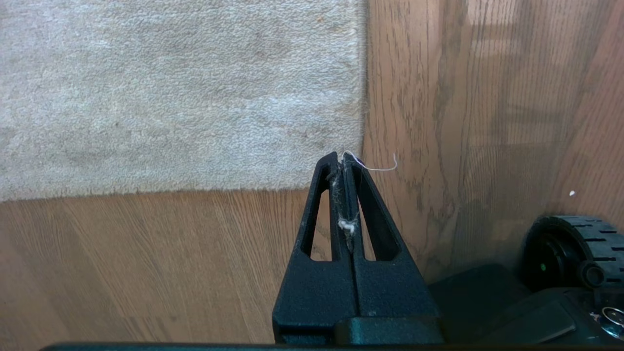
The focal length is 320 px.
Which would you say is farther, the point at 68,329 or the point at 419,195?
the point at 68,329

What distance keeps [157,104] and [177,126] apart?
3.8 cm

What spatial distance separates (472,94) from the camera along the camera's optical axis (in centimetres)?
41.2

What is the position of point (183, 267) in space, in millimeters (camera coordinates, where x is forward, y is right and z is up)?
(568, -232, -156)

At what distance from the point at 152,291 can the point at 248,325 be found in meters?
0.195

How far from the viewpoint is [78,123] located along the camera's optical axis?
0.447 meters

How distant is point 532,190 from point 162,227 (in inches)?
23.05

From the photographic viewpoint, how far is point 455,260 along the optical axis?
532mm

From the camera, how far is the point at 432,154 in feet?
1.481

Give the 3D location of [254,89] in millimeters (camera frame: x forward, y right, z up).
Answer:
(412, -76, 119)

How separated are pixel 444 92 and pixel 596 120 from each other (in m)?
0.207

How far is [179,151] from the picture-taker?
455mm

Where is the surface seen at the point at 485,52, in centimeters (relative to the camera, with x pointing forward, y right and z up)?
(38.9, 21.3, 15.9)

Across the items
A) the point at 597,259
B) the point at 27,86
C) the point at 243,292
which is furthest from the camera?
the point at 243,292

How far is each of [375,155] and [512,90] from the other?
19.3 centimetres

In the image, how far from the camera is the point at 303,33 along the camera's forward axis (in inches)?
14.97

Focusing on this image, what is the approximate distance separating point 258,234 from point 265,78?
9.97 inches

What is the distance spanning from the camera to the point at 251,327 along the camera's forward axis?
62.7cm

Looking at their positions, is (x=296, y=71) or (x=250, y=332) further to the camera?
(x=250, y=332)

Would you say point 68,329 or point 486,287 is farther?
point 68,329

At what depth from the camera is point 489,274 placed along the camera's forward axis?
1.630ft

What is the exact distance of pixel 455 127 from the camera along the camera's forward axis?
43.2cm

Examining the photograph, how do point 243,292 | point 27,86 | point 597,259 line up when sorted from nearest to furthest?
point 597,259
point 27,86
point 243,292
